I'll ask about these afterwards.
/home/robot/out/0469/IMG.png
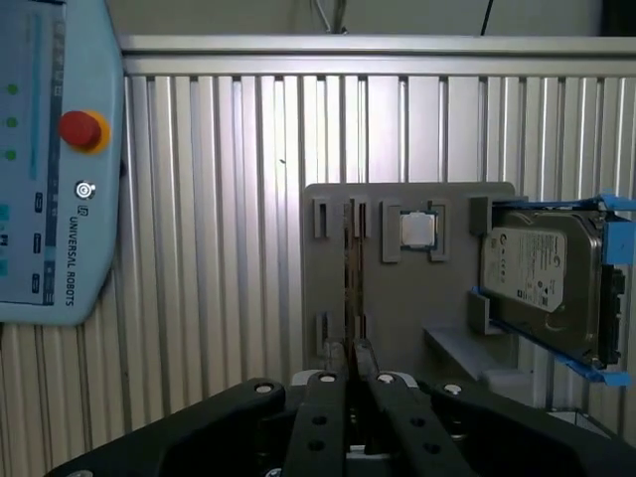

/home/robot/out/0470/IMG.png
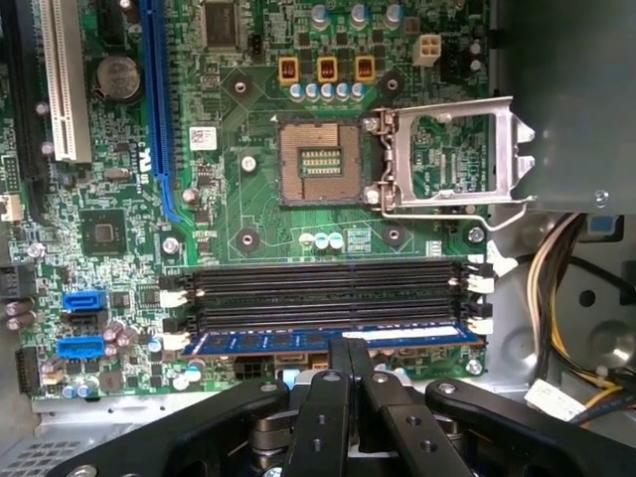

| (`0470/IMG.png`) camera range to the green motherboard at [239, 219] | 19.8 centimetres |
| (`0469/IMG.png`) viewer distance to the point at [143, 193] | 37.3 centimetres |
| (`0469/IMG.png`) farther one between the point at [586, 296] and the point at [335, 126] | The point at [335, 126] |
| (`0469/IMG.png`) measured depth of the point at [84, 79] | 33.0 centimetres |
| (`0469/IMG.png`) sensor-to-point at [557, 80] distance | 38.2 centimetres |
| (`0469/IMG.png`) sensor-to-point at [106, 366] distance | 38.8 centimetres |
